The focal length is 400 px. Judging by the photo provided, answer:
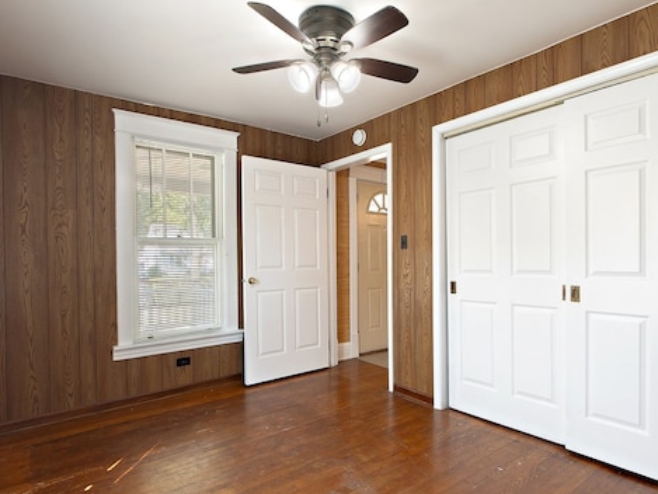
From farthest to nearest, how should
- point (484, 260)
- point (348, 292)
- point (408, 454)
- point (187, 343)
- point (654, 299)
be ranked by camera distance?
point (348, 292) > point (187, 343) > point (484, 260) > point (408, 454) > point (654, 299)

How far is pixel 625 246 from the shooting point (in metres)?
2.19

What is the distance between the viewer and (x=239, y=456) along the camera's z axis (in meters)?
2.51

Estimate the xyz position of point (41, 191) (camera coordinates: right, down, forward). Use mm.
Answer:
(-2182, -416, 3217)

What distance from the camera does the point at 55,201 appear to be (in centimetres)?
326

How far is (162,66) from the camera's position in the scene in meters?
2.96

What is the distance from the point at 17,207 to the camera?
3.12m

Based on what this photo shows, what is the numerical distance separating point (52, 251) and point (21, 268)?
0.22 m

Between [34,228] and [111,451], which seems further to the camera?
[34,228]

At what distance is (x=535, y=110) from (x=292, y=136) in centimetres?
263

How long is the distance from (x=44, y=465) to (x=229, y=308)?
1.86 metres

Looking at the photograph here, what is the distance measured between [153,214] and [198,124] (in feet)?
3.14

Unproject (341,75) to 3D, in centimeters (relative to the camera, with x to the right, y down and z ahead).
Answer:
(8, -92, 219)

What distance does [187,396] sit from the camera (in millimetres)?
3680

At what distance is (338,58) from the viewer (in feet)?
7.51

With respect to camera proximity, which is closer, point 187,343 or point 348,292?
point 187,343

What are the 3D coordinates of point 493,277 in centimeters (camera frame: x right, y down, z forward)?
(123, 23, 291)

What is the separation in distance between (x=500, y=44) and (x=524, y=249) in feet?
4.43

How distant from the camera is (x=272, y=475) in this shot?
2268 mm

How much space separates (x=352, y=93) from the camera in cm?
333

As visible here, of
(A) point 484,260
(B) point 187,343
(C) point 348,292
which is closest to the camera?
(A) point 484,260

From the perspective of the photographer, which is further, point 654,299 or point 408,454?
point 408,454

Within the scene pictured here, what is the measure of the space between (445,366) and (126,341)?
8.82 ft
